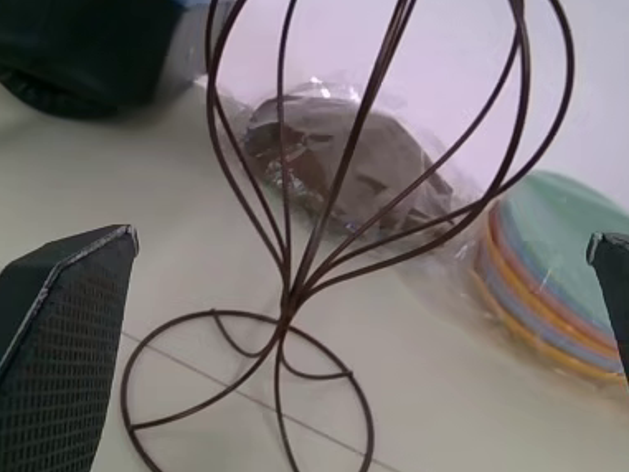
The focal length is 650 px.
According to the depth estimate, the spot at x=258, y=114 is 24.7 inches from the camera.
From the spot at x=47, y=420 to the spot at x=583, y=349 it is 20.1 inches.
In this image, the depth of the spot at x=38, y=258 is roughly 3.0 inches.
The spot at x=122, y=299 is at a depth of 3.7 inches.
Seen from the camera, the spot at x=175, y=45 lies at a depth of 22.1 inches.
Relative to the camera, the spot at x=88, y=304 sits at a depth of 3.1 inches.
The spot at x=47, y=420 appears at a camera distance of 2.7 inches.
